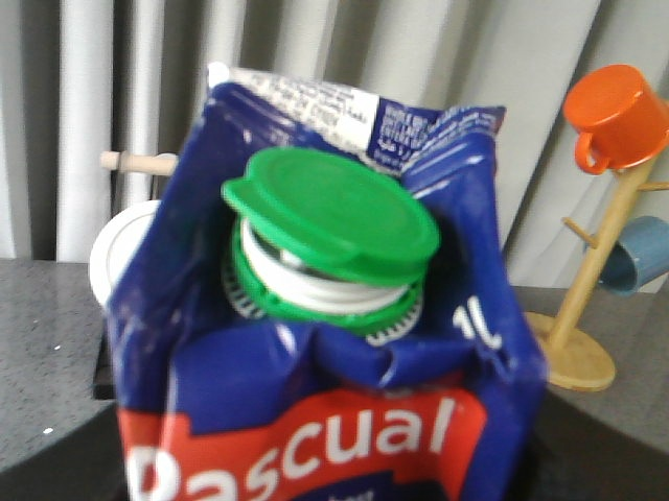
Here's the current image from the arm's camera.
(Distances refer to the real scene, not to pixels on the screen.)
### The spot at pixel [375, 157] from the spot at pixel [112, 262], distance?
10.8 inches.

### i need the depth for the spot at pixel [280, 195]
2.8 inches.

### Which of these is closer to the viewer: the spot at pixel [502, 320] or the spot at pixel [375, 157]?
The spot at pixel [502, 320].

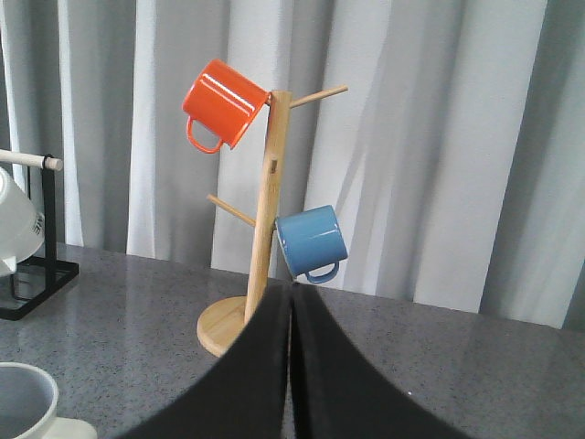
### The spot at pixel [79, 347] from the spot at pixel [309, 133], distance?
15.9 inches.

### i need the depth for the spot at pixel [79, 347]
19.1 inches.

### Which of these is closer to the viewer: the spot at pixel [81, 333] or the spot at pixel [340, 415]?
The spot at pixel [340, 415].

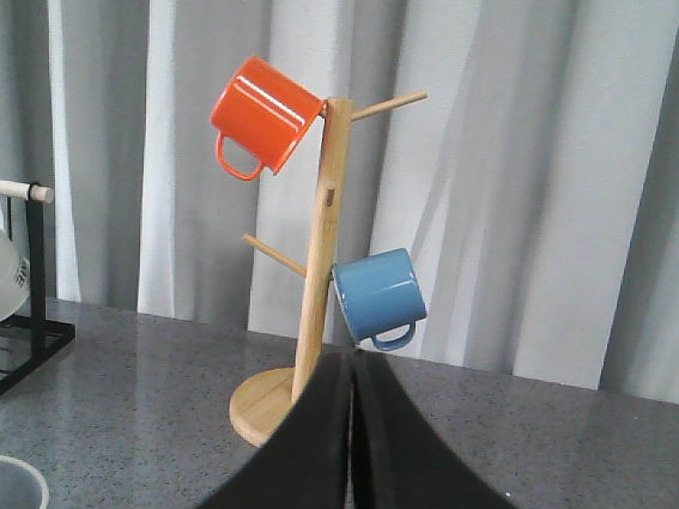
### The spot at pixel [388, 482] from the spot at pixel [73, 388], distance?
21.7 inches.

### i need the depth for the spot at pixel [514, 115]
24.1 inches.

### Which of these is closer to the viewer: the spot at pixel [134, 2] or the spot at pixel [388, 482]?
The spot at pixel [388, 482].

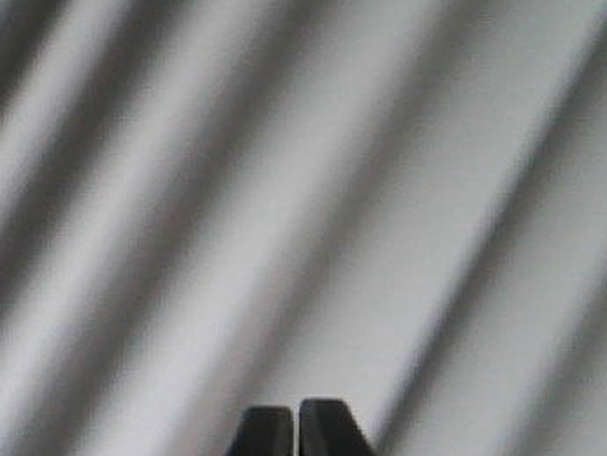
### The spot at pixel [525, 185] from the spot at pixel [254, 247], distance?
9.8 inches.

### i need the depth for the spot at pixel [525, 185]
30.5 inches.

